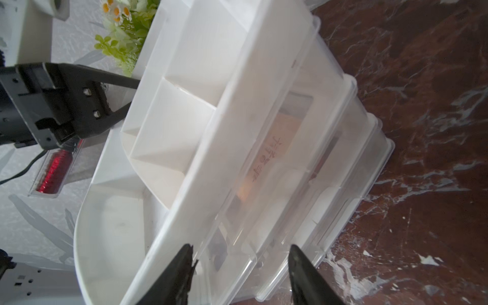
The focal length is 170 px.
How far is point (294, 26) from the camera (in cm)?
8.5
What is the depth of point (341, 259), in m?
0.219
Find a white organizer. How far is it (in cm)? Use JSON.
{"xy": [244, 157], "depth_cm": 9.8}
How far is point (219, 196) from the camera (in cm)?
10.0
